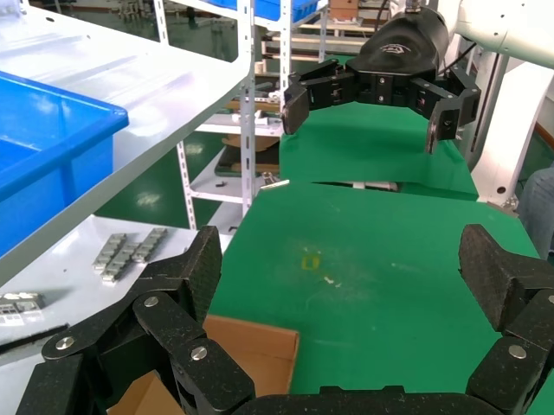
**Question:** farther from camera: the spot at pixel [506, 82] than the spot at pixel [341, 305]? Answer yes or no.
**Answer:** Yes.

**Question:** farther from camera: the spot at pixel [378, 175] than the spot at pixel [416, 218]? Answer yes or no.
**Answer:** Yes.

**Question:** farther from camera: the spot at pixel [303, 252] than the spot at pixel [171, 109]? Answer yes or no.
**Answer:** Yes.

**Question:** In this picture, how far from the camera is the spot at pixel [72, 343]?
**Answer:** About 98 millimetres.

**Question:** What is the Euclidean distance between the spot at pixel [72, 343] and the spot at pixel [416, 218]?
**Answer:** About 791 millimetres.

**Question:** How far would I have to move to get from the spot at pixel [506, 82] to the spot at pixel [378, 175] in a straight line?
**Answer:** About 853 millimetres.

